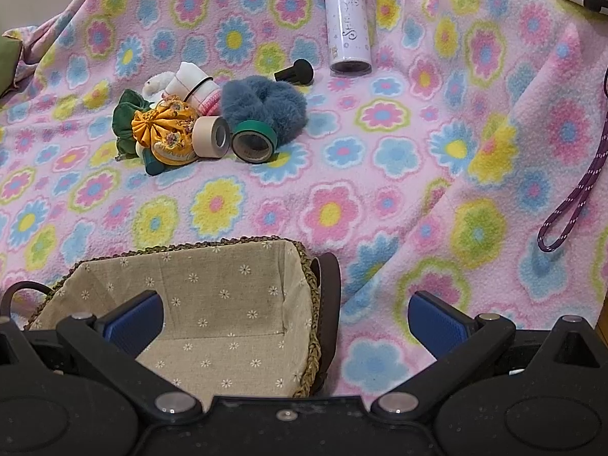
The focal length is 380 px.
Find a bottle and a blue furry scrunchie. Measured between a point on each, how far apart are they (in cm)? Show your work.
Bottle: pixel (348, 41), depth ≈ 51.0 cm
Blue furry scrunchie: pixel (266, 100), depth ≈ 43.1 cm
Offset in the image plane ≈ 16.0 cm
Depth offset = 51.0 − 43.1 = 7.9 cm
Total distance = √(offset in the image plane² + depth offset²) = √(16.0² + 7.9²) = 17.8 cm
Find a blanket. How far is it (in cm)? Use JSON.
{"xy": [427, 169], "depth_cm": 35.2}
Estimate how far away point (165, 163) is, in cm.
42.8
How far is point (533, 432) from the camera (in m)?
0.042
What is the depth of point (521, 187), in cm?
25.8
